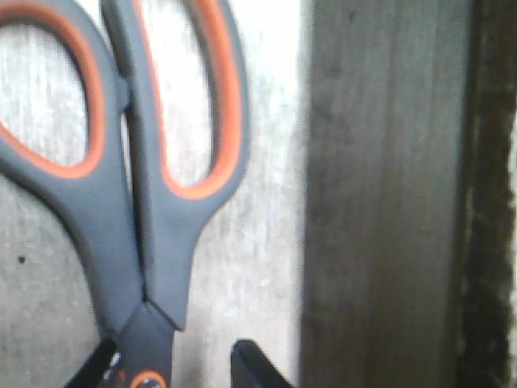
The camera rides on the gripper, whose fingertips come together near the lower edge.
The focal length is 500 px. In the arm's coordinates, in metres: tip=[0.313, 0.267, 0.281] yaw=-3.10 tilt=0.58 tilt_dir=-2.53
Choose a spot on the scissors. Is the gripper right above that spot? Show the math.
Scissors: at (135, 260)
Spot straight below the gripper: (149, 351)
Gap right in the image ≈ -0.003 m
Gap up in the image ≈ 0.025 m
Image right, in the arm's axes = (cos(yaw), sin(yaw)) = (cos(-3.10), sin(-3.10)) = (-0.999, -0.042)
Image up, in the arm's axes = (-sin(yaw), cos(yaw)) = (0.042, -0.999)
Move = gap right × image right + gap up × image up = -0.003 × (-0.999, -0.042) + 0.025 × (0.042, -0.999) = (0.004, -0.025) m
Goal = tip + move = (0.313, 0.267) + (0.004, -0.025) = (0.317, 0.242) m
Length of the move = √(0.004² + (-0.025)²) = 0.025 m
Lined up (within 0.02 m)? 0.025 ≥ 0.02, so no
